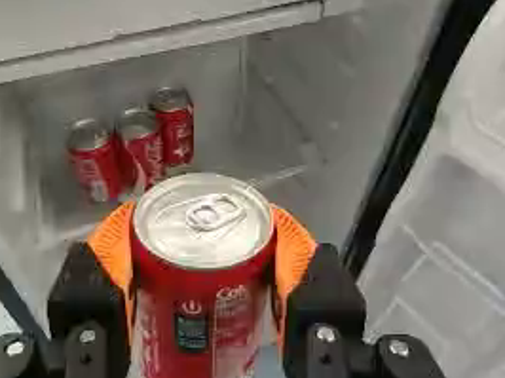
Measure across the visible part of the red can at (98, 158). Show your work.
Real size ≈ 5.3 cm
Edge pixels: (75, 167), (118, 152)
Size in the image = sqrt((118 - 75)^2 + (167 - 152)^2) = 46 px
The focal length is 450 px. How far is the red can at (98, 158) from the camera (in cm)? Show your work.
Distance from the camera = focal length * real size / size in the image = 450 * 5.3 / 46 = 51.8 cm
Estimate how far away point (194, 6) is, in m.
0.402
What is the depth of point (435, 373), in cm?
11.5
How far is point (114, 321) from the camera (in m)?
0.127
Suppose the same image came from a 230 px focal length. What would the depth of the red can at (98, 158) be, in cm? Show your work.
Distance from the camera = focal length * real size / size in the image = 230 * 5.3 / 46 = 26.5 cm
